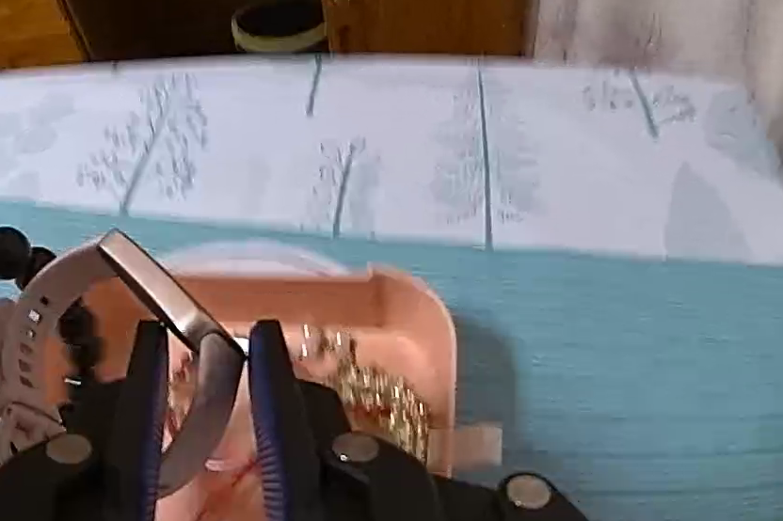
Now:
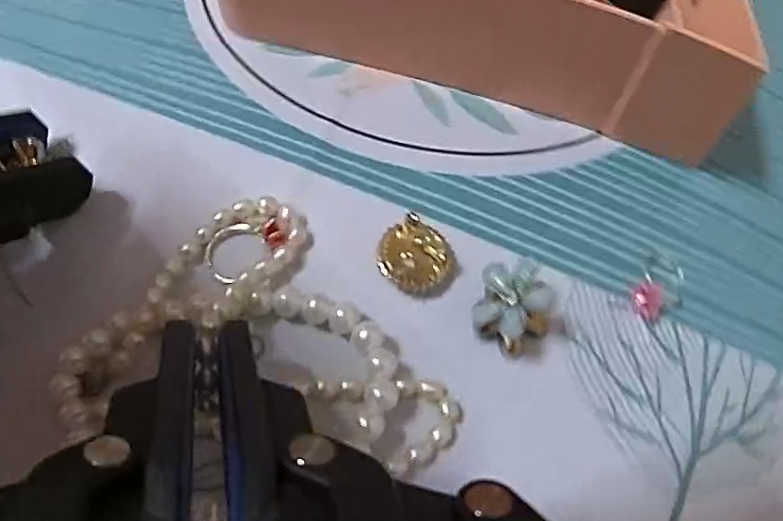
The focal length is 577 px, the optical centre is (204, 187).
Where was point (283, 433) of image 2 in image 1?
on the gripper
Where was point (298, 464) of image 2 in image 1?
on the gripper
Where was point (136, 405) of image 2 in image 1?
on the gripper
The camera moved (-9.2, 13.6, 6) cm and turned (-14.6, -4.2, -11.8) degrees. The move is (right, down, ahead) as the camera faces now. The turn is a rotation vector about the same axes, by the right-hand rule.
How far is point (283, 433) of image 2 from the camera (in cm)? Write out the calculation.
Same point in image 1: it moves with the camera, so can't triangulate
Estimated depth ≈ 8.2 cm
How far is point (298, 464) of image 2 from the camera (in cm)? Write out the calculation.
Same point in image 1: it moves with the camera, so can't triangulate
Estimated depth ≈ 7.3 cm
